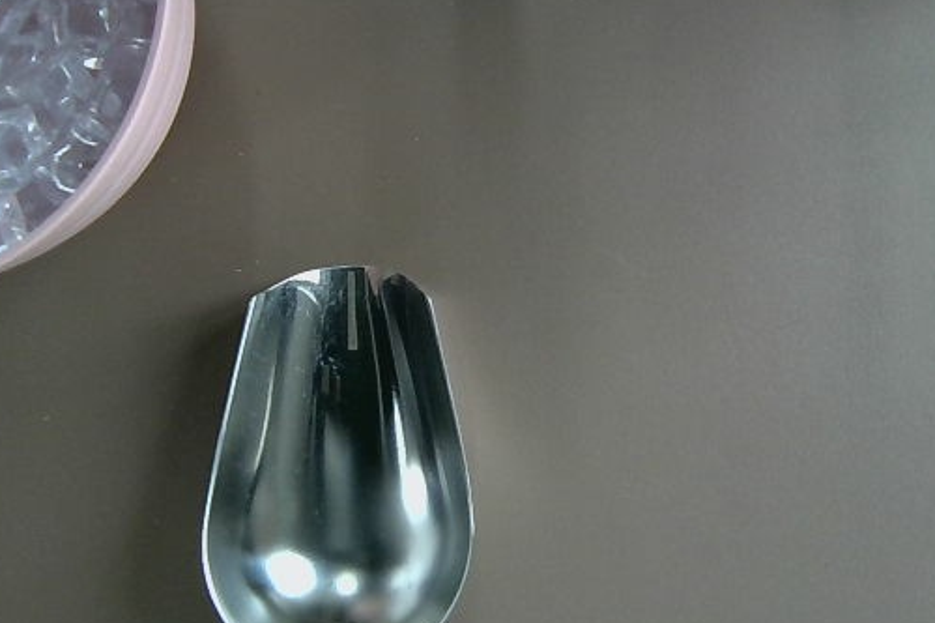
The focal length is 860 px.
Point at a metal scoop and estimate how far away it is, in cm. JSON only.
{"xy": [337, 528], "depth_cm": 32.0}
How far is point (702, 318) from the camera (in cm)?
34.1
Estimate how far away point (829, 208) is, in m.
0.34
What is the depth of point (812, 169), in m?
0.34
